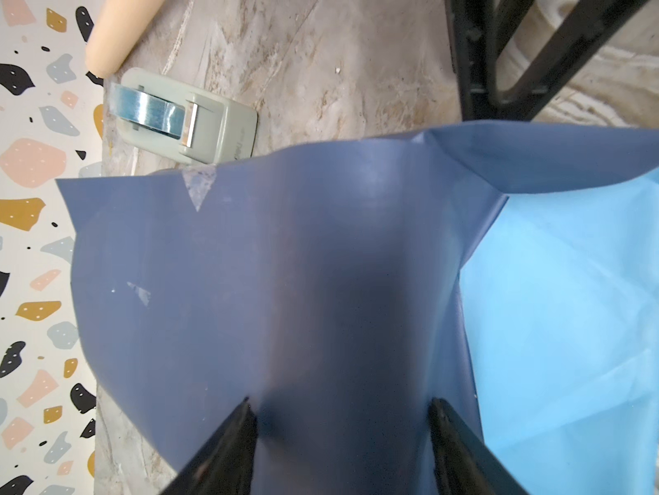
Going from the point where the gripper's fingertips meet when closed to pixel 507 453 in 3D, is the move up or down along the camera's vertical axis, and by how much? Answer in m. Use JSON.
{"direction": "down", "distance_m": 0.025}

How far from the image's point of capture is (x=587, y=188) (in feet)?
0.314

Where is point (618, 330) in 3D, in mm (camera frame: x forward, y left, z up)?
(91, -103, -28)

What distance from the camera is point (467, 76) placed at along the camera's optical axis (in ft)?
0.254

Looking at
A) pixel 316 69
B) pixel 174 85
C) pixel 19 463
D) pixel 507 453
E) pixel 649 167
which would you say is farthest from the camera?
pixel 19 463

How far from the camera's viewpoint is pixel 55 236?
407 millimetres

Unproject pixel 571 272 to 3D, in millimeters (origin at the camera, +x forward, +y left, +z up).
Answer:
(99, -91, -9)

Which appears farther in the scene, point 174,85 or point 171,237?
point 174,85

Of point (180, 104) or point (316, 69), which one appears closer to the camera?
point (316, 69)

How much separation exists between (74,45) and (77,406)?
1.593 feet

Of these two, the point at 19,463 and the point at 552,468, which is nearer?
the point at 552,468

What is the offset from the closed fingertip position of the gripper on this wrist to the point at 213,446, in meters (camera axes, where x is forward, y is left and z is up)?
(-0.018, 0.035, 0.006)

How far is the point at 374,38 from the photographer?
15.7 centimetres

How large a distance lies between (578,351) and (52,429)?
2.046ft

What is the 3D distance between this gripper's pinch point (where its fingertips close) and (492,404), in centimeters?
6.8

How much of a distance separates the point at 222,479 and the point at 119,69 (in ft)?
1.495

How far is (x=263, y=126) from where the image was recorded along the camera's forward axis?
210 mm

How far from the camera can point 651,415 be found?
3.39 inches

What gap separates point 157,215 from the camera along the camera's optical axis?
0.438 feet

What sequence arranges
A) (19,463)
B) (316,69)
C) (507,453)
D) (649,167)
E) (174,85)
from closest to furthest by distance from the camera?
(649,167) → (507,453) → (316,69) → (174,85) → (19,463)

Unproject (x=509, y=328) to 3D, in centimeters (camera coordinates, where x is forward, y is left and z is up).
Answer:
(10.9, -7.4, -3.1)

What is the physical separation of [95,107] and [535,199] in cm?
56.0

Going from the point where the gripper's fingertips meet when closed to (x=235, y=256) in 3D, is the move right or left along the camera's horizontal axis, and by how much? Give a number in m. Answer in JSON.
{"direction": "left", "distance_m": 0.038}

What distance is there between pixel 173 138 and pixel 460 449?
0.797 ft

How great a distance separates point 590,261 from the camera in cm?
9.6

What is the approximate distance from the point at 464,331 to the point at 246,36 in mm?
244

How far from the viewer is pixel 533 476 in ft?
0.338
